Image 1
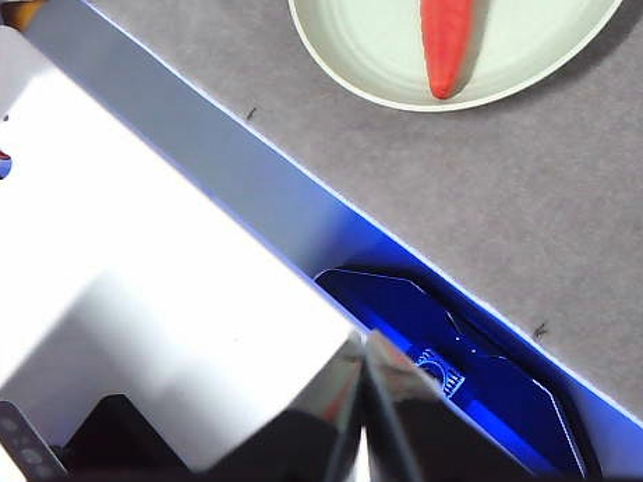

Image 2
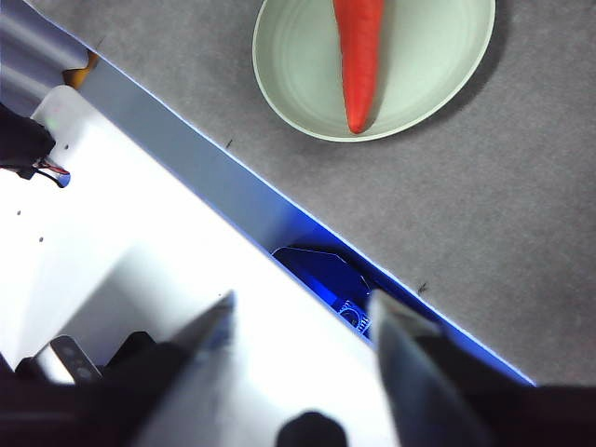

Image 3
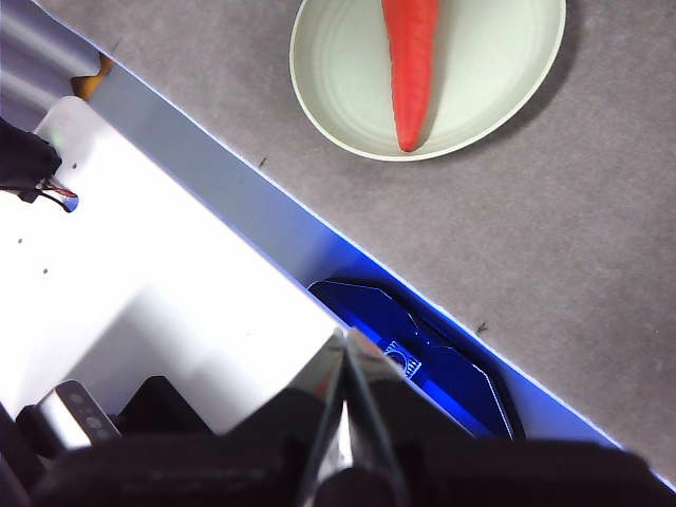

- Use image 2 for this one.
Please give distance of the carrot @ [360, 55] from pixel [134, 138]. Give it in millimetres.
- 254 mm
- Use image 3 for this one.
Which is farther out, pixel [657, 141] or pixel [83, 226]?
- Pixel [83, 226]
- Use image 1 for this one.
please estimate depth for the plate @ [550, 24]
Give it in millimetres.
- 331 mm
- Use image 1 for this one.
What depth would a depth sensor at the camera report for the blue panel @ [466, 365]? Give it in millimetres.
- 935 mm
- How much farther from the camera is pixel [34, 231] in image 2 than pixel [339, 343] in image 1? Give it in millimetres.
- 110 mm
